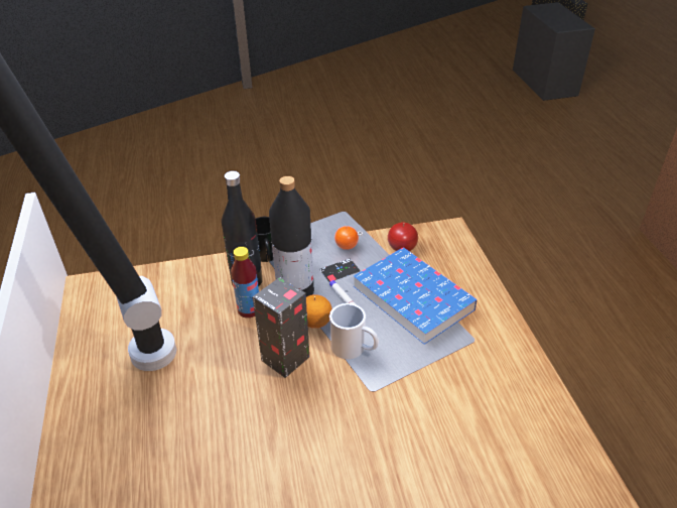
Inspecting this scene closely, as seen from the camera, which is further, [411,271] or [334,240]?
[334,240]

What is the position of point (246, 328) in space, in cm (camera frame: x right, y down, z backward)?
(-20.5, 16.5, -142.5)

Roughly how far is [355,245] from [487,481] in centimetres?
66.6

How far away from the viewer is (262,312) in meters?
1.236

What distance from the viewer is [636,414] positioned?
2.035 metres

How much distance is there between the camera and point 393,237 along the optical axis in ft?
5.173

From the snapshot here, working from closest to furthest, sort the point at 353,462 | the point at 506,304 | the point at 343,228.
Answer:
the point at 353,462 < the point at 506,304 < the point at 343,228

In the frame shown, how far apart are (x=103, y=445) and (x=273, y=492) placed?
0.343 meters

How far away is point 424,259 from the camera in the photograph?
62.75 inches

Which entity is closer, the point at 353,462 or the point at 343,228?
the point at 353,462

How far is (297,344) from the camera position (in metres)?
1.295

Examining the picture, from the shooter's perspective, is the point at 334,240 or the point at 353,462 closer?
the point at 353,462

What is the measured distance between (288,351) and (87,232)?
1.462 ft

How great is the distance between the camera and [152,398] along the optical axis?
4.202 ft

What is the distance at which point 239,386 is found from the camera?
130.2 centimetres

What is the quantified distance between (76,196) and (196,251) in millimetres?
1629

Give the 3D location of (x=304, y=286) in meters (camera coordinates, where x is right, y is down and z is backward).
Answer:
(-0.077, 0.074, -1.454)

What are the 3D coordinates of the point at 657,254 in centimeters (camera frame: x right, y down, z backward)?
(128.3, 0.2, -261.6)

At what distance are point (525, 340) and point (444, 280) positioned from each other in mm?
220

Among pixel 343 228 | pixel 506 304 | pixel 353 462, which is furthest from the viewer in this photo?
pixel 343 228

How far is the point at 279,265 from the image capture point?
1.415 metres

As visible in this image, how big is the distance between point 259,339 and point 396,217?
1.614m

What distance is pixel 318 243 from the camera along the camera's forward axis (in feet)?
5.391
